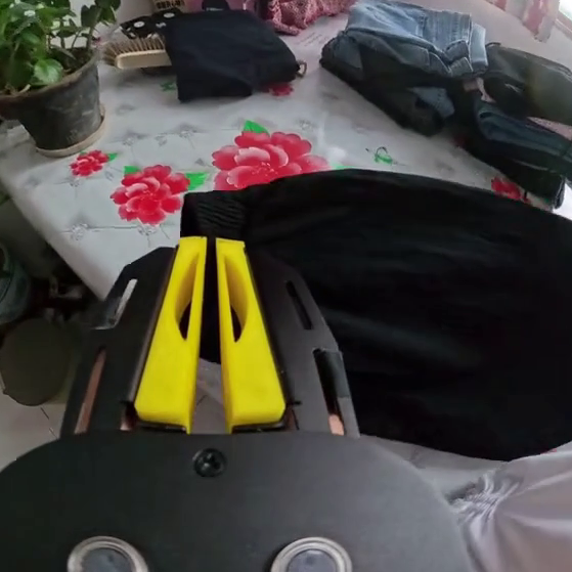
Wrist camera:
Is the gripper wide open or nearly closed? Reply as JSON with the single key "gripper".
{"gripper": "nearly closed"}

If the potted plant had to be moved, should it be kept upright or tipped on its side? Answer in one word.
Upright

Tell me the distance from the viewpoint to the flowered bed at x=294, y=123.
about 53.3 centimeters

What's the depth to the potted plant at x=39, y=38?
about 22.4 centimeters

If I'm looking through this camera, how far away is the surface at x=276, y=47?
about 52.7 centimeters

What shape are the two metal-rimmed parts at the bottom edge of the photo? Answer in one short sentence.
They are round.

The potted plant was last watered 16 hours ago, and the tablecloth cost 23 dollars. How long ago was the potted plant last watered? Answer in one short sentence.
It was last watered 16 hours ago.

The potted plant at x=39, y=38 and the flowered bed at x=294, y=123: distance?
about 51.5 centimeters

